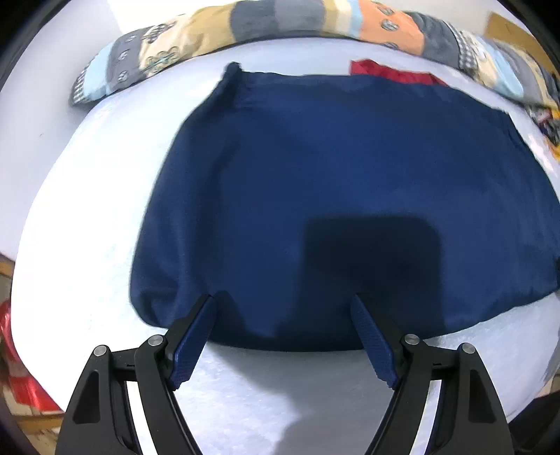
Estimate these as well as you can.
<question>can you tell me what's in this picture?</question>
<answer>a robot gripper is over a dark navy cloth item lying on a white surface, with a padded, multicoloured roll along the far edge and bits of red fabric nearby.</answer>
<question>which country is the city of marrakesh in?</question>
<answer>morocco</answer>
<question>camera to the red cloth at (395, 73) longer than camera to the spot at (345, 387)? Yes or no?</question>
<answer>Yes.</answer>
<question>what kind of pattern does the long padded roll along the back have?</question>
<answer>a multicoloured patchwork</answer>
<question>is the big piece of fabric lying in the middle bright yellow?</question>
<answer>no, it's dark navy blue.</answer>
